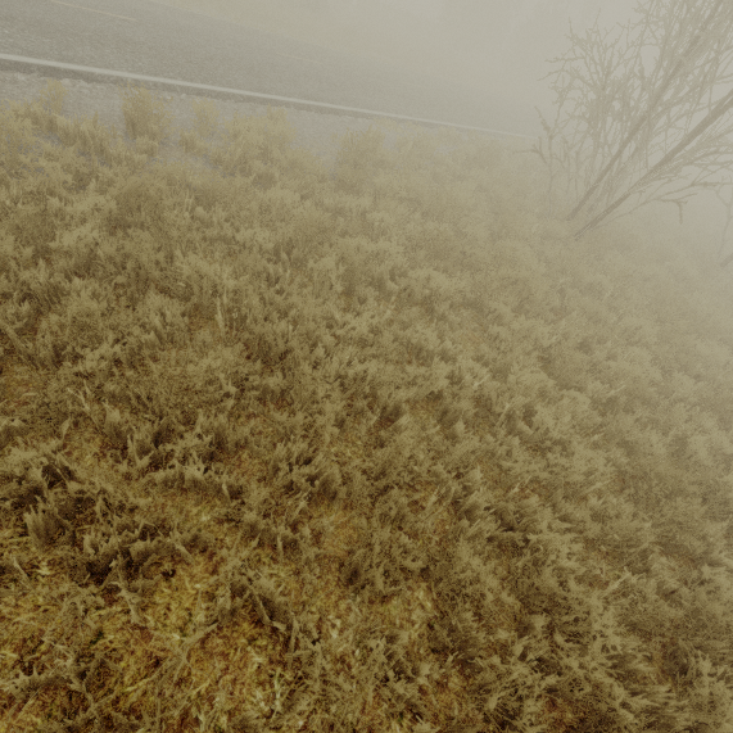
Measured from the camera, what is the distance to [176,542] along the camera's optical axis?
8.65ft

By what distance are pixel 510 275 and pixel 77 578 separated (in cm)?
590

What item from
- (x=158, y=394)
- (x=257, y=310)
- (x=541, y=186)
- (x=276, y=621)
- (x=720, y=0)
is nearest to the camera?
(x=276, y=621)

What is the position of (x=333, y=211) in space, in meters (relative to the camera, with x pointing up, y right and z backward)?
(2.64, -0.58, -7.05)

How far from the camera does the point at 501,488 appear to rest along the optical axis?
164 inches

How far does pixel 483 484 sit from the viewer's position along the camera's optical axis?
146 inches

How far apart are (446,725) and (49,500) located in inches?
112

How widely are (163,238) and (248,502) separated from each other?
10.8ft

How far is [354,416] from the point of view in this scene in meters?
4.17

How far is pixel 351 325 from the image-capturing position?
4395mm

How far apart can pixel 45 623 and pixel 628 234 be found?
44.1 feet

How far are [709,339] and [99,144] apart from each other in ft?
35.8

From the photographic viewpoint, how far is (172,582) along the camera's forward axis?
261cm

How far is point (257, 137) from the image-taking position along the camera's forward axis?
21.5 ft

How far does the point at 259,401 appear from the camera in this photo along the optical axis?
3.82 m

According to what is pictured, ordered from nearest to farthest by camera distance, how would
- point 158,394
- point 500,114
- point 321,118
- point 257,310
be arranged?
point 158,394 < point 257,310 < point 321,118 < point 500,114

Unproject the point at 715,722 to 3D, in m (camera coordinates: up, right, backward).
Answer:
(-2.52, 2.46, -2.94)

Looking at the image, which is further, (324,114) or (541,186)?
(541,186)

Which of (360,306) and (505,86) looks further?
(505,86)

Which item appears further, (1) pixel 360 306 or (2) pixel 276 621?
(1) pixel 360 306

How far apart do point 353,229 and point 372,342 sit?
7.57 feet

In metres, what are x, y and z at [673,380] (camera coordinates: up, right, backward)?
(-0.22, 4.61, -6.36)
